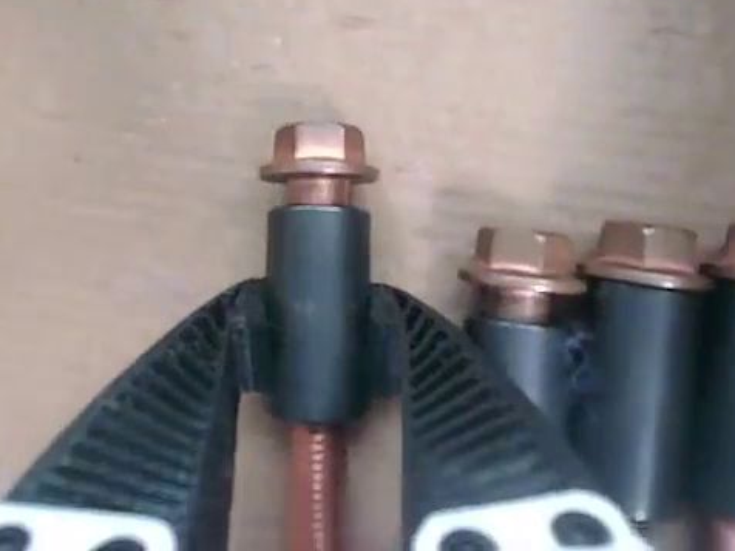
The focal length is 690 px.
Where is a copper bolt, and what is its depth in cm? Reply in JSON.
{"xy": [522, 269], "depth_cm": 11.7}
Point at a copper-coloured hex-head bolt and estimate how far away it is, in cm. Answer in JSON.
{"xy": [318, 156], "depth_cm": 11.9}
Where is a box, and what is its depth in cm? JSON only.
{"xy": [565, 14], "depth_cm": 14.2}
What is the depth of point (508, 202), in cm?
13.8
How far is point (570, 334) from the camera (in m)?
0.117
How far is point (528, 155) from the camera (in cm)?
13.9
